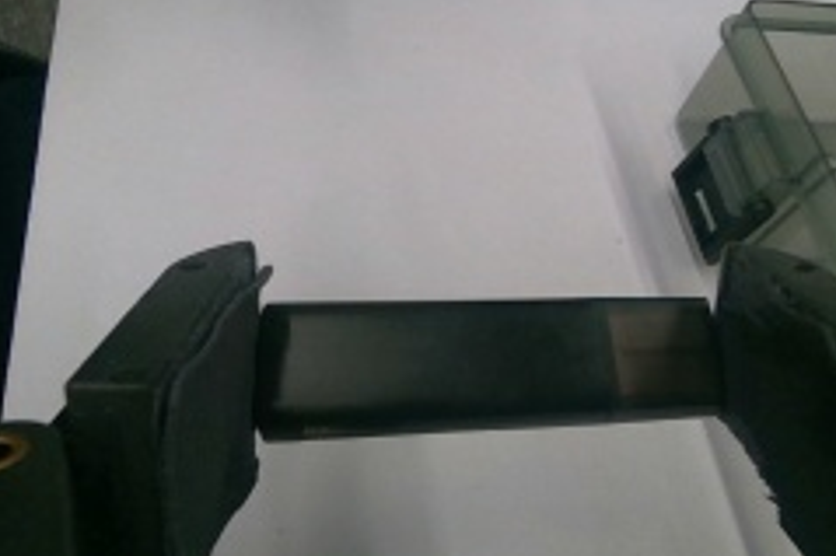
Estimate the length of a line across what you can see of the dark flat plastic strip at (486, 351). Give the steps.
Actual size ≈ 1.4 cm
Edges: (486, 303), (488, 429)
Apparent size = √((488 - 486)² + (429 - 303)²) = 126 px
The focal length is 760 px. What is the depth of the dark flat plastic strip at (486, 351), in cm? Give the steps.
Depth = focal length × actual size / apparent size = 760 × 1.4 / 126 = 8.4 cm
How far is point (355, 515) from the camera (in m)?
0.14
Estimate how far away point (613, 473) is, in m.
0.16
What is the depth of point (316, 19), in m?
0.21
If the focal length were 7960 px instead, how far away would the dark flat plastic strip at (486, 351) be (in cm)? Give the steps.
Depth = focal length × actual size / apparent size = 7960 × 1.4 / 126 = 88.4 cm
